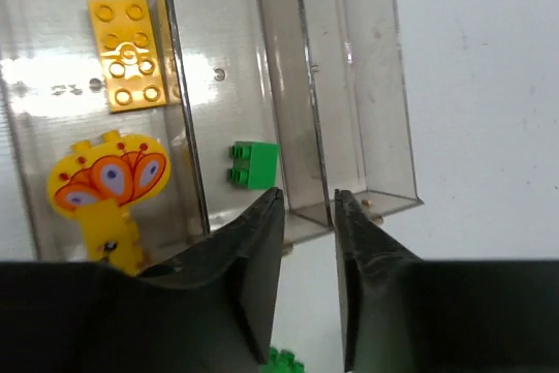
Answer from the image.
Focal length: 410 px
Find the distance between the orange plate near (124,55) and the camera. Tell me briefly. Answer: The orange plate near (124,55) is at a depth of 9 inches.
Looking down from my wrist, is the orange plate near (124,55) off to my left? Answer: yes
